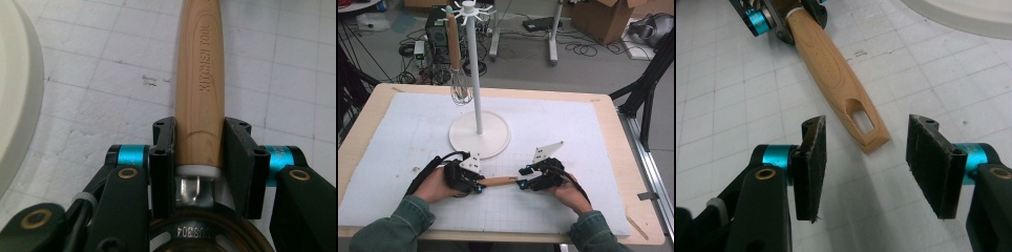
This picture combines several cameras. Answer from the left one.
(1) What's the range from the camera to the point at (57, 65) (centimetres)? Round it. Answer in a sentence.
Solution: The range from the camera to the point at (57, 65) is 13 cm.
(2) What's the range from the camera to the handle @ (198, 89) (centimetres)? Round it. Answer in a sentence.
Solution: The range from the camera to the handle @ (198, 89) is 9 cm.
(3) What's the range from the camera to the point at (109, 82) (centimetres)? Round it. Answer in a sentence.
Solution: The range from the camera to the point at (109, 82) is 12 cm.
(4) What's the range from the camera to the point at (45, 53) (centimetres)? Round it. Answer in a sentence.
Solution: The range from the camera to the point at (45, 53) is 13 cm.
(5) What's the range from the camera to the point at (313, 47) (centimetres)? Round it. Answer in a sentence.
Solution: The range from the camera to the point at (313, 47) is 13 cm.
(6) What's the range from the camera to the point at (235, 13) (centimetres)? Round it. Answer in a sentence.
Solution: The range from the camera to the point at (235, 13) is 14 cm.
